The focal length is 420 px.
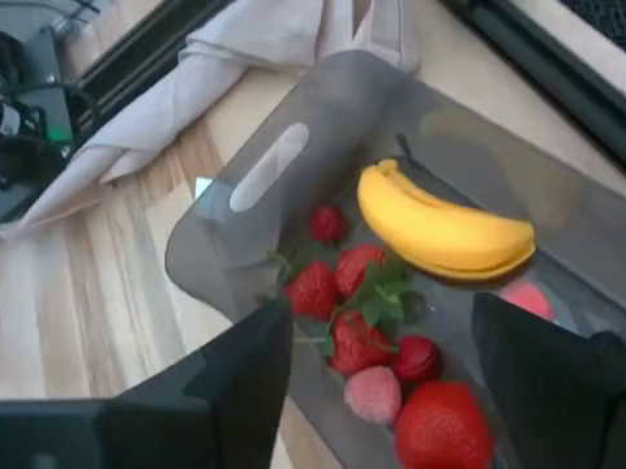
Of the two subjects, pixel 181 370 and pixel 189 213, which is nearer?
pixel 181 370

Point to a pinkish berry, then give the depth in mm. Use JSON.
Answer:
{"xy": [372, 394], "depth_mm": 194}

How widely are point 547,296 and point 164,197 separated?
10.95 inches

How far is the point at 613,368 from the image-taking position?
0.06 metres

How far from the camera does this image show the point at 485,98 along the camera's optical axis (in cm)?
24.3

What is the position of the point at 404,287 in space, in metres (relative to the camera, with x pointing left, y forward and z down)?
(-0.048, 0.216, 0.027)

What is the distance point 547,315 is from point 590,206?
59 mm

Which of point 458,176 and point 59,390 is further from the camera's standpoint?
point 59,390

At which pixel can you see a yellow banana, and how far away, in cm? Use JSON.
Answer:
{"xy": [446, 235], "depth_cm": 19.7}

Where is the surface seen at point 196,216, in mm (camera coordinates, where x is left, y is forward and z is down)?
(58, 217, -9)

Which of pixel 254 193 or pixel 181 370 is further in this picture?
pixel 254 193

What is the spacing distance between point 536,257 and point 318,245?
0.12m

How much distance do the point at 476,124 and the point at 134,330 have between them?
0.27 m

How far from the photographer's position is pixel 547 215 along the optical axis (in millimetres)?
207

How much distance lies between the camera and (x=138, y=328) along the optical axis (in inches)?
12.31

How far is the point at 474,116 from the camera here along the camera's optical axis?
0.24 metres

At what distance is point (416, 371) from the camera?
0.644ft

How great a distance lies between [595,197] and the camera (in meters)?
0.20

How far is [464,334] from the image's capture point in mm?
209
